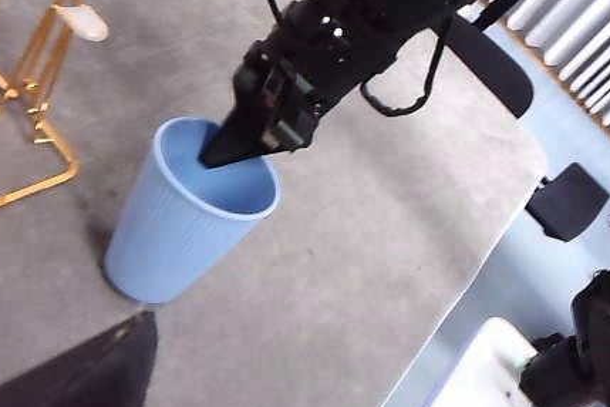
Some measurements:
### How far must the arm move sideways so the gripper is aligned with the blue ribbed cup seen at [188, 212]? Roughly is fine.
4 inches left

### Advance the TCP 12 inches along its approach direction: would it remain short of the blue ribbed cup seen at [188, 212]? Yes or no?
no

